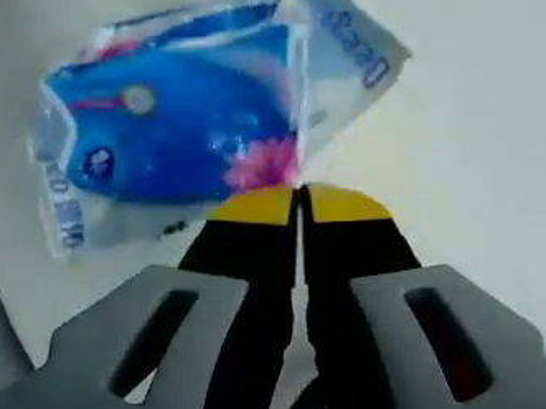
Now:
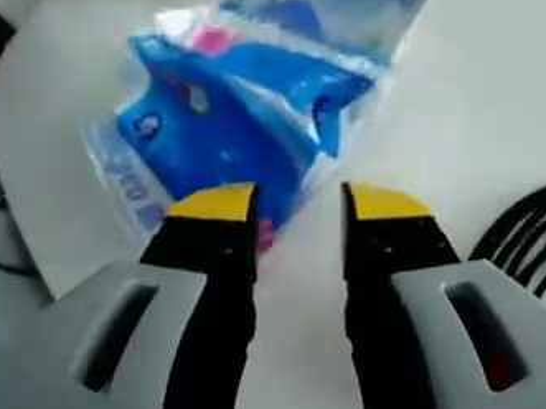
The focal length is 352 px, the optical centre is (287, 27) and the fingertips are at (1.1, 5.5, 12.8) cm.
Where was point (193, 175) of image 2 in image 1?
[121, 180]
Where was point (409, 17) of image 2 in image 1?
[367, 101]
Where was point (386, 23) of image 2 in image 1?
[341, 99]
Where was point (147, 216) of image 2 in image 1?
[64, 210]
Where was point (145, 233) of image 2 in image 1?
[58, 224]
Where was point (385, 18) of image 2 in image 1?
[342, 92]
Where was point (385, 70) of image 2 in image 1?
[327, 144]
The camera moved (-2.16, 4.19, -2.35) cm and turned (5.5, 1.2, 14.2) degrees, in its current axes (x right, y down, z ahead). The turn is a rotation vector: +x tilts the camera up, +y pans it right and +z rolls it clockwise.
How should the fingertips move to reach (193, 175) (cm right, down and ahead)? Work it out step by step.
In image 1: (121, 180)
Lens distortion: too large to triangulate
Estimated depth ~ 15.6 cm
Right of the camera ~ -4.6 cm
Down from the camera ~ 7.2 cm
From the fingertips = (right, down, depth) - fingertips = (-4.6, 7.2, 15.6) - (1.1, 5.5, 12.8) = (-5.7, 1.7, 2.8) cm
Between the fingers? no
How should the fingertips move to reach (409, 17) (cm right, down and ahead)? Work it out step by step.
In image 1: (367, 101)
Lens distortion: small
Corrected for the turn = (367, 101) rotated by (-5.5, -1.2, -14.2) degrees = (381, 115)
Disparity in y = 115 - 17 = 98 px
Pixels from centre = 115 - 27 = 88 px
Depth = (focal length * move down - pixels from centre * move ahead) / disparity = (352 * 4.19 - 88 * (-2.35)) / 98 = (1474.88 - (-206.8)) / 98 = 1681.68 / 98 = 17.2 cm
Right of the camera ~ 6.2 cm
Down from the camera ~ -0.5 cm
From the fingertips = (right, down, depth) - fingertips = (6.2, -0.5, 17.2) - (1.1, 5.5, 12.8) = (5.1, -6.0, 4.4) cm
Between the fingers? no
